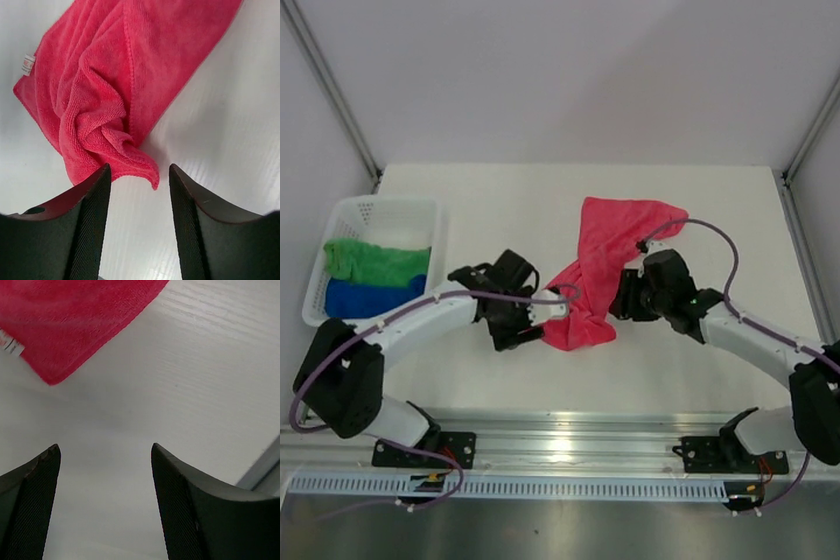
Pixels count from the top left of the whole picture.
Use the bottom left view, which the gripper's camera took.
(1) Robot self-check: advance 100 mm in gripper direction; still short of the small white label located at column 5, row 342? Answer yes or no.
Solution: No.
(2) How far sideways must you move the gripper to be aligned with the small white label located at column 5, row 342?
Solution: Left 75 mm.
